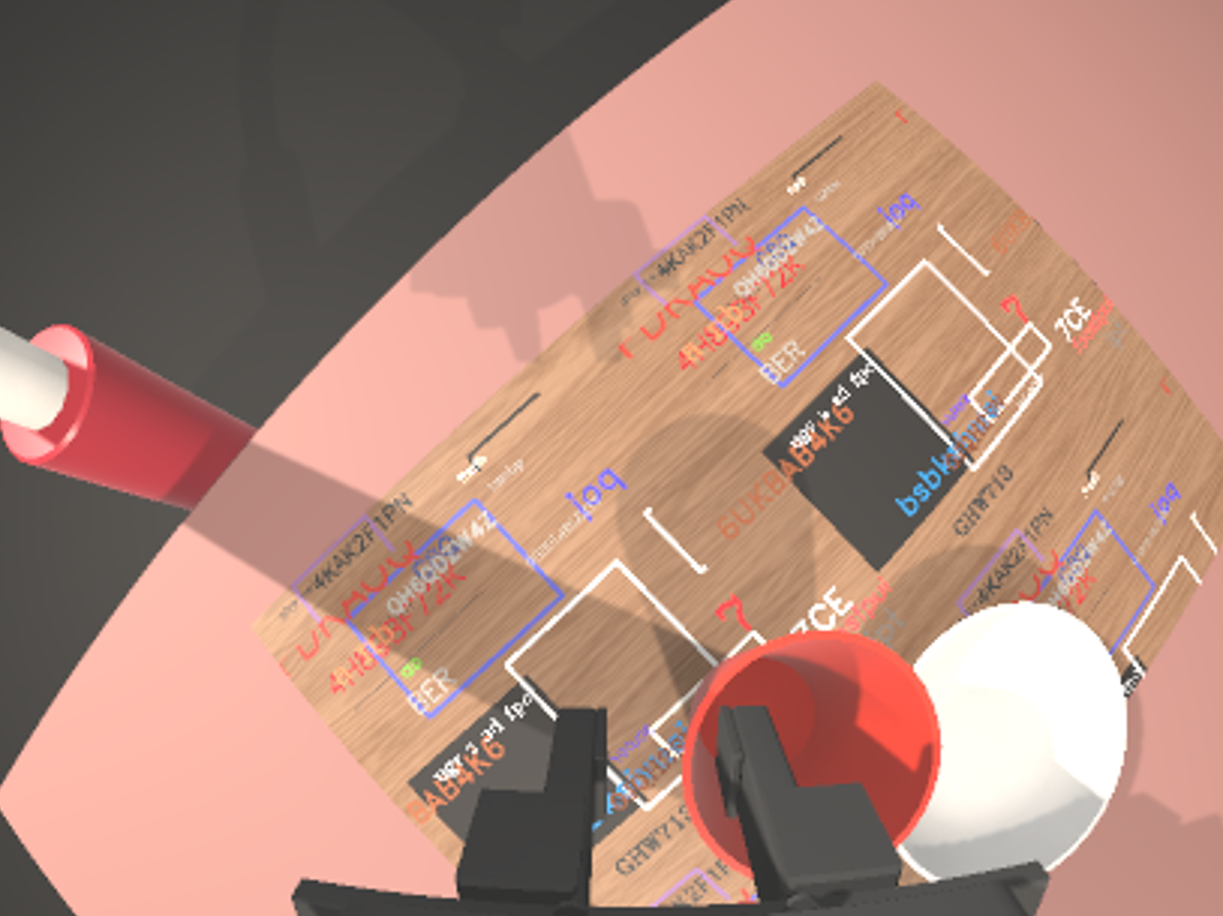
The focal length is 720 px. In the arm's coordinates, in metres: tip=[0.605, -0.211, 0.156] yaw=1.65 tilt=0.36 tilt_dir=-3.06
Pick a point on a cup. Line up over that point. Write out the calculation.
Cup: pixel (818, 728)
Where the gripper would land: (641, 671)
Gap right in the image ≈ 0.084 m
Gap up in the image ≈ -0.029 m
Image right, in the arm's axes = (cos(yaw), sin(yaw)) = (cos(1.65), sin(1.65)) = (-0.079, 0.997)
Image up, in the arm's axes = (-sin(yaw), cos(yaw)) = (-0.997, -0.079)
Move = gap right * image right + gap up * image up = 0.084 * (-0.079, 0.997) + (-0.029) * (-0.997, -0.079) = (0.022, 0.086) m
Goal = tip + move = (0.605, -0.211) + (0.022, 0.086) = (0.627, -0.125) m
Distance to move = sqrt(0.022^2 + 0.086^2) = 0.089 m
Lined up to begin with (within 0.02 m)? 0.089 >= 0.02, so no
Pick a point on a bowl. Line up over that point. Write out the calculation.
Bowl: pixel (1017, 740)
Where the gripper would land: (641, 671)
Gap right in the image ≈ 0.198 m
Gap up in the image ≈ -0.047 m
Image right, in the arm's axes = (cos(yaw), sin(yaw)) = (cos(1.65), sin(1.65)) = (-0.079, 0.997)
Image up, in the arm's axes = (-sin(yaw), cos(yaw)) = (-0.997, -0.079)
Move = gap right * image right + gap up * image up = 0.198 * (-0.079, 0.997) + (-0.047) * (-0.997, -0.079) = (0.031, 0.201) m
Goal = tip + move = (0.605, -0.211) + (0.031, 0.201) = (0.636, -0.010) m
Distance to move = sqrt(0.031^2 + 0.201^2) = 0.203 m
Lined up to begin with (within 0.02 m)? 0.203 >= 0.02, so no
